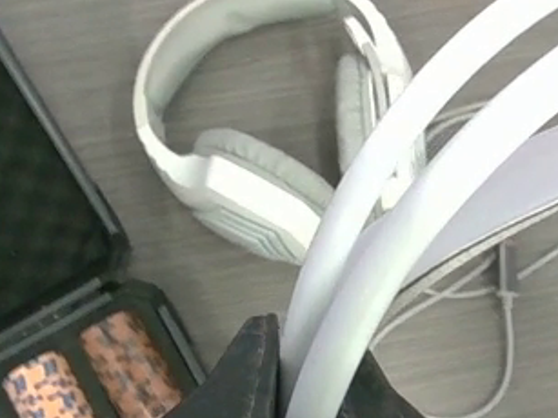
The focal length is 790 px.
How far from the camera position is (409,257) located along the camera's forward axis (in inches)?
3.63

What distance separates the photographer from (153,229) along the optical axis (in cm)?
55.6

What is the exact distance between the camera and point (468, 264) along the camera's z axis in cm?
54.9

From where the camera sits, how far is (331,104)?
1.897 ft

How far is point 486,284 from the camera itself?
0.543 metres

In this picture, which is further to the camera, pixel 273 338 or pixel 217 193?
pixel 217 193

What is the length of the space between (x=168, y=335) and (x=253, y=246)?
0.076m

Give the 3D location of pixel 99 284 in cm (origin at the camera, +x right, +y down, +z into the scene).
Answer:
(-11.1, 4.7, 49.2)

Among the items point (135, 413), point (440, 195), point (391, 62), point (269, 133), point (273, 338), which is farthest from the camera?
point (269, 133)

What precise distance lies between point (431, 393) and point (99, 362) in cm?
22.1

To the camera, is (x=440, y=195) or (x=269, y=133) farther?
(x=269, y=133)

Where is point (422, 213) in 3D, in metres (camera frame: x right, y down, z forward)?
(0.017, 0.001, 0.091)

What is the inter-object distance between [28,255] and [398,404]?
42.6cm

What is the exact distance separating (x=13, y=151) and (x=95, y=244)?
75 mm

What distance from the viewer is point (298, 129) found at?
574 millimetres

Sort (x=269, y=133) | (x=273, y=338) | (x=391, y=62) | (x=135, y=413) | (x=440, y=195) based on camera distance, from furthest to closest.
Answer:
(x=269, y=133) → (x=391, y=62) → (x=135, y=413) → (x=273, y=338) → (x=440, y=195)

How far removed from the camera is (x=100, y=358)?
0.472 m

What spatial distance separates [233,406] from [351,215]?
0.031 meters

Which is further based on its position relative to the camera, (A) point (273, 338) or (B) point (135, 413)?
(B) point (135, 413)

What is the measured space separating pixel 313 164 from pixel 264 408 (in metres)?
0.474

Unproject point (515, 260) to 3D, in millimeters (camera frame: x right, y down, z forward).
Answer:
(166, 37, 543)

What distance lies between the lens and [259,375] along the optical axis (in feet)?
0.352

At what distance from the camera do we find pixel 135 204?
1.841 ft
